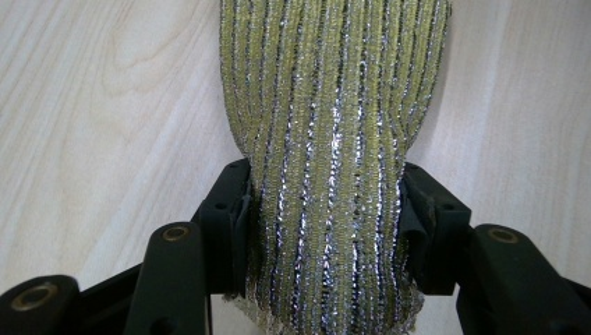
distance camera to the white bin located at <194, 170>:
Not found
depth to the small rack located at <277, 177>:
Small rack not found
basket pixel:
Not found
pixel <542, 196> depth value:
11 centimetres
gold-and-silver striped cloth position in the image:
<335, 105>
